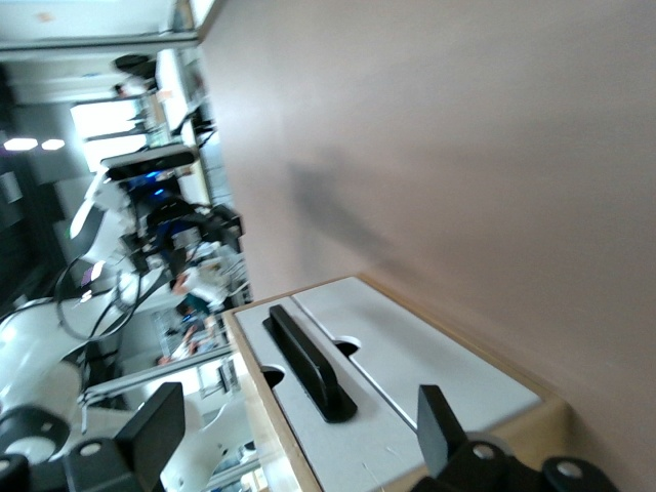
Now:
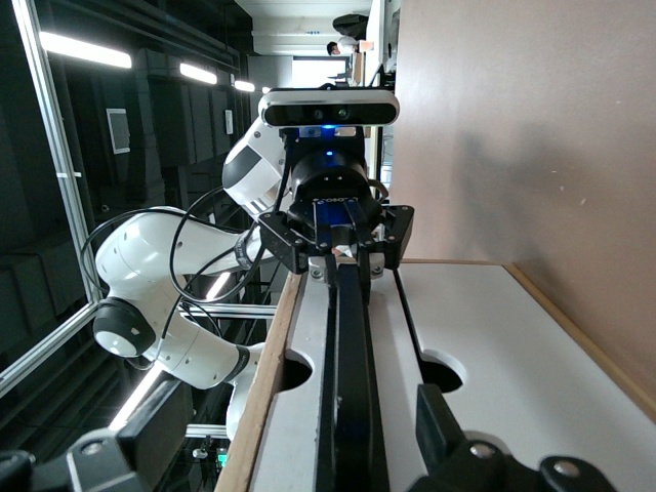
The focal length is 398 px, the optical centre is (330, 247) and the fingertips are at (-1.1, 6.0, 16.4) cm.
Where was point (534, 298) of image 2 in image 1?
[379, 291]
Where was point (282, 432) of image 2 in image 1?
[288, 400]
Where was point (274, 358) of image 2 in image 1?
[257, 372]
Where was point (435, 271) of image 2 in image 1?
[316, 291]
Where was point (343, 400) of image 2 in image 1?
[319, 366]
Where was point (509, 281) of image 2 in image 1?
[363, 284]
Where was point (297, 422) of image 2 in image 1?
[293, 393]
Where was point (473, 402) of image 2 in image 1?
[367, 354]
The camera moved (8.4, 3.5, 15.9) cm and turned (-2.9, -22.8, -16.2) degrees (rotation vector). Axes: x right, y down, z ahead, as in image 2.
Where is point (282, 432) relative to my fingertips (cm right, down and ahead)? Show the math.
Match in image 1: (288, 400)
Lens distortion: small
Corrected for the turn = (288, 400) rotated by (2.9, 22.8, 16.2) degrees = (408, 385)
Shift in x = 408 - 282 = 126 px
Pixels from centre = 408 - 330 = 78 px
Depth = (focal length * move right - pixels from centre * move ahead) / shift = (398 * 8.4 - 78 * 15.9) / 126 = (3343.2 - 1240.2) / 126 = 2103 / 126 = 16.7 cm
Right of the camera = (x - centre x) * depth / focal length = (282 - 330) * 16.7 / 398 = -2.0 cm
Down from the camera = (y - centre y) * depth / focal length = (432 - 247) * 16.7 / 398 = 7.8 cm
From the fingertips = (right, down, depth) - fingertips = (-2.0, 7.8, 16.7) - (-1.1, 6.0, 16.4) = (-0.9, 1.8, 0.3) cm
Would closing now pinch that exact spot? no
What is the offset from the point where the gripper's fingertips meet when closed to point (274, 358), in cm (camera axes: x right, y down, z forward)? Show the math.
Match in image 1: (257, 372)
Lens distortion: small
Corrected for the turn = (257, 372) rotated by (2.9, 22.8, 16.2) degrees = (386, 347)
Shift in x = 386 - 274 = 112 px
Pixels from centre = 386 - 330 = 56 px
Depth = (focal length * move right - pixels from centre * move ahead) / shift = (398 * 8.4 - 56 * 15.9) / 112 = (3343.2 - 890.4) / 112 = 2452.8 / 112 = 21.9 cm
Right of the camera = (x - centre x) * depth / focal length = (274 - 330) * 21.9 / 398 = -3.1 cm
Down from the camera = (y - centre y) * depth / focal length = (358 - 247) * 21.9 / 398 = 6.1 cm
From the fingertips = (right, down, depth) - fingertips = (-3.1, 6.1, 21.9) - (-1.1, 6.0, 16.4) = (-2.0, 0.1, 5.5) cm
Would closing now pinch that exact spot? no
